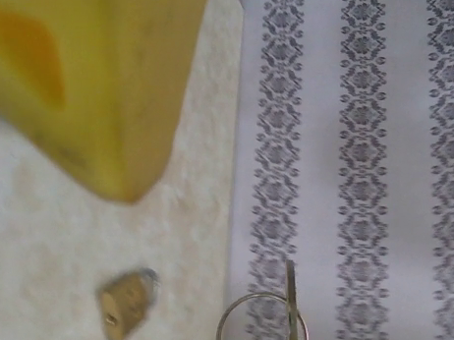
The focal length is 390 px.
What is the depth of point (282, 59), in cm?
63.6
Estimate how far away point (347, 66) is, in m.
0.61
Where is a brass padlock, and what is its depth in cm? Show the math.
Position in the image: (126, 308)
Endpoints: (117, 277), (140, 324)
Apparent span = √((140 − 117)² + (324 − 277)²) = 52 px
True span ≈ 4.6 cm
Depth = focal length × true span ÷ apparent span = 390 × 4.6 ÷ 52 = 34.5 cm
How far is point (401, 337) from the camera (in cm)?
53.2
